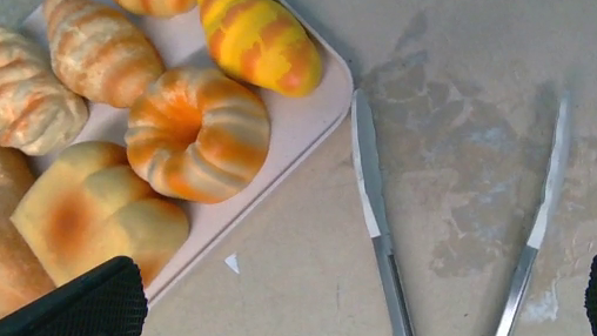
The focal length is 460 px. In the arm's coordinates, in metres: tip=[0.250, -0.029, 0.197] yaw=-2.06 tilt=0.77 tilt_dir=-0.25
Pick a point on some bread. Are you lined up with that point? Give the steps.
Bread: pixel (13, 279)
Spot straight below the gripper: (439, 256)
Error right in the image ≈ -0.270 m
Error up in the image ≈ -0.014 m
Image right, in the arm's axes = (cos(yaw), sin(yaw)) = (cos(-2.06), sin(-2.06)) = (-0.470, -0.883)
Image up, in the arm's axes = (-sin(yaw), cos(yaw)) = (0.883, -0.470)
Move = error right × image right + error up × image up = -0.270 × (-0.470, -0.883) + (-0.014) × (0.883, -0.470) = (0.115, 0.245) m
New position = tip + move = (0.250, -0.029) + (0.115, 0.245) = (0.365, 0.216) m
Length of the move = √(0.115² + 0.245²) = 0.271 m
Lined up (within 0.02 m)? 0.271 ≥ 0.02, so no
